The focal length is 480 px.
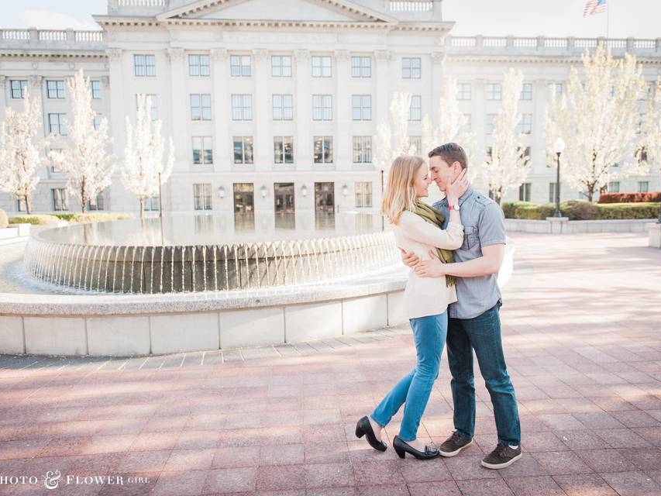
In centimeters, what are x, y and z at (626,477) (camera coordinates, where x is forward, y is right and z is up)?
(349, 216, -168)

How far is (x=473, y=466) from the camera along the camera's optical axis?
371 centimetres

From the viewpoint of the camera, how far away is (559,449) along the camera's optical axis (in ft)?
12.9

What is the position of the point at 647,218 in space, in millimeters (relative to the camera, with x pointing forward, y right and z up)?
(25504, 16932, 1593)

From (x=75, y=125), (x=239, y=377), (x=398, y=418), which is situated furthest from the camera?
(x=75, y=125)

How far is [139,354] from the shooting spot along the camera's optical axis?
21.3 feet

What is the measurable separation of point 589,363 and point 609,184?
174 feet

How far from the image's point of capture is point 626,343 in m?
6.55

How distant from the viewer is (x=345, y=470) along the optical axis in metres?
3.69

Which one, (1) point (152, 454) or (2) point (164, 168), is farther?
(2) point (164, 168)

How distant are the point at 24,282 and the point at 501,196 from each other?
31760 millimetres

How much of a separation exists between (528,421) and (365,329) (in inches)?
132

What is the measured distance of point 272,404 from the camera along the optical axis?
16.1 feet

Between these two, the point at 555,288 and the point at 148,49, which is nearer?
the point at 555,288

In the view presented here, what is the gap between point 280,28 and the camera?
40977 mm

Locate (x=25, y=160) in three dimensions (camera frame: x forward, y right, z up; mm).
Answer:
(28869, -18240, 5209)

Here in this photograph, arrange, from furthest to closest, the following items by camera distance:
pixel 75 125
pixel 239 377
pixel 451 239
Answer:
pixel 75 125 > pixel 239 377 > pixel 451 239

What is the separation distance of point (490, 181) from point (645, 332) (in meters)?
29.9

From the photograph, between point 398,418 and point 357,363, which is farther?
point 357,363

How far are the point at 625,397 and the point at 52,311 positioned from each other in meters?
6.87

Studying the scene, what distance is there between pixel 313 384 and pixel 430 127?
37.9 m

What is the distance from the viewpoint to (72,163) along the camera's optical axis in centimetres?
2847

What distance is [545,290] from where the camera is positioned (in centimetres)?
1022
